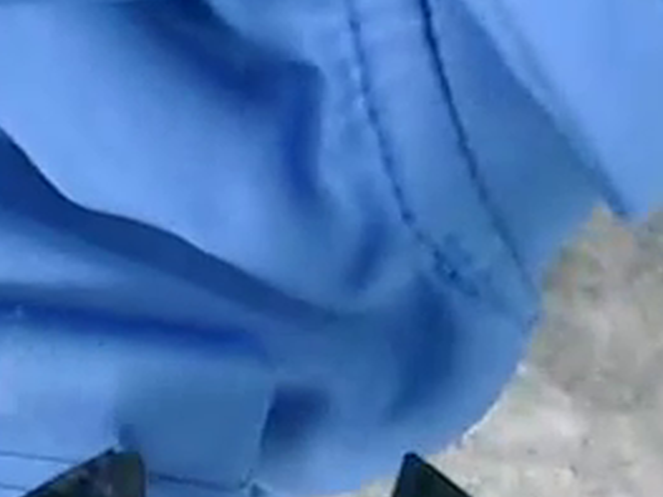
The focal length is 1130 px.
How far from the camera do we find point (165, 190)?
0.407 ft

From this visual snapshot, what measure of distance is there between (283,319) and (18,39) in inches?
1.70

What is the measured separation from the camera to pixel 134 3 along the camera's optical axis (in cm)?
12.1

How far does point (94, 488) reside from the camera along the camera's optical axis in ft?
0.399

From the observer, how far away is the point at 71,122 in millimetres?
121

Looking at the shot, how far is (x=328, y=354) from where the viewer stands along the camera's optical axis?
0.134 m

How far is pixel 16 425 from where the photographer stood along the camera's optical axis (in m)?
0.137

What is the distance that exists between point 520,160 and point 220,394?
0.044 metres

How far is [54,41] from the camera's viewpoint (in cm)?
11.9

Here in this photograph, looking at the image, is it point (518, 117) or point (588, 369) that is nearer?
point (518, 117)

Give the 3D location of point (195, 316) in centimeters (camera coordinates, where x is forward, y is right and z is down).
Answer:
(13.3, -1.6, 0.8)

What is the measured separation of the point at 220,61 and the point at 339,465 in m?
0.051

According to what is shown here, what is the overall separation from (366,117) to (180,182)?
0.070 ft

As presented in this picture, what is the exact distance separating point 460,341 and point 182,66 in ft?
0.150

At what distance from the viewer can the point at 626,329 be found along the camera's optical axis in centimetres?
14.1

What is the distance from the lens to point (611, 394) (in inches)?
5.73

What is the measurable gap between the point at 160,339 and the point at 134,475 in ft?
0.053

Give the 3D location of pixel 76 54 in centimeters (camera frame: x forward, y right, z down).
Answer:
(12.0, -2.7, -2.1)

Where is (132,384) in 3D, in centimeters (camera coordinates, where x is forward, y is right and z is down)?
(13.3, -2.4, 1.6)
